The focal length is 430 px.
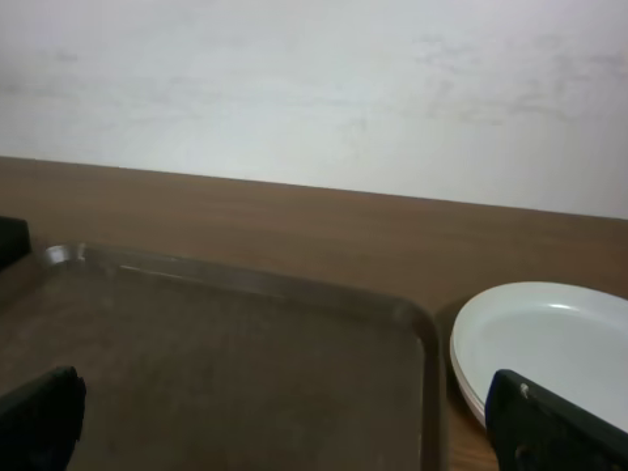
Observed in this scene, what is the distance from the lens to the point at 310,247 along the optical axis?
19.23 inches

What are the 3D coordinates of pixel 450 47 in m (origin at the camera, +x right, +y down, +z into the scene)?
(0.165, -0.228, 0.525)

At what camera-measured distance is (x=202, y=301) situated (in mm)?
389

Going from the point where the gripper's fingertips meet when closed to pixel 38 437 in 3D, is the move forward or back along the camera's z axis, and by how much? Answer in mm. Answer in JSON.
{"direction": "back", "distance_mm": 19}

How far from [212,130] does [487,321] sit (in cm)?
46.6

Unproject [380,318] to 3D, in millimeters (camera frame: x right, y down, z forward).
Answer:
(57, 73, 379)

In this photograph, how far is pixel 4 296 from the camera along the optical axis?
37.8 centimetres

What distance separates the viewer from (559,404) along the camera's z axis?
7.8 cm

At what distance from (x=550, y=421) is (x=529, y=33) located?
544mm

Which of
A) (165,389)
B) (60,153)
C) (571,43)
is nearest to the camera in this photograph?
(165,389)

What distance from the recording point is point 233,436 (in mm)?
270

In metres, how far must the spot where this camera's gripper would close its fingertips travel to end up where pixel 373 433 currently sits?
0.211

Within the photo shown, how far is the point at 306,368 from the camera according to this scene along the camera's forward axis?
0.325 metres

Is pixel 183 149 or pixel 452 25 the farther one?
pixel 183 149

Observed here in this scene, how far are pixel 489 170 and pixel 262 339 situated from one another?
405 millimetres

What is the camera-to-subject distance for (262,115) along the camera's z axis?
0.612m

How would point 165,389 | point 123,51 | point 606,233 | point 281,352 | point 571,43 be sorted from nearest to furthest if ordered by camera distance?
point 165,389
point 281,352
point 571,43
point 606,233
point 123,51

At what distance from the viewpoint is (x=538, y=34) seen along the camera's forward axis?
503 mm

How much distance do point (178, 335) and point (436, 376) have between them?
205 mm

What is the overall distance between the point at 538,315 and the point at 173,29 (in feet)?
1.853

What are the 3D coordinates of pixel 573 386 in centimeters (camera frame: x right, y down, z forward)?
(18.9, 11.1, 32.3)

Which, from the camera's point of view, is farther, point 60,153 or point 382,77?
point 60,153

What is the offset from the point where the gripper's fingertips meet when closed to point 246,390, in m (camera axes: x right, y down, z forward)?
(-0.041, 0.077, 0.208)

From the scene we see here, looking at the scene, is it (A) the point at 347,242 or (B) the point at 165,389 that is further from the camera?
(A) the point at 347,242

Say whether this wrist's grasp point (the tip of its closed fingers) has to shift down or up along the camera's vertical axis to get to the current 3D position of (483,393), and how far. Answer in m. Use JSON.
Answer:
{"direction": "down", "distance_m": 0.071}

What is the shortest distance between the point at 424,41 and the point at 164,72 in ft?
1.197

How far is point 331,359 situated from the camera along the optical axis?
334mm
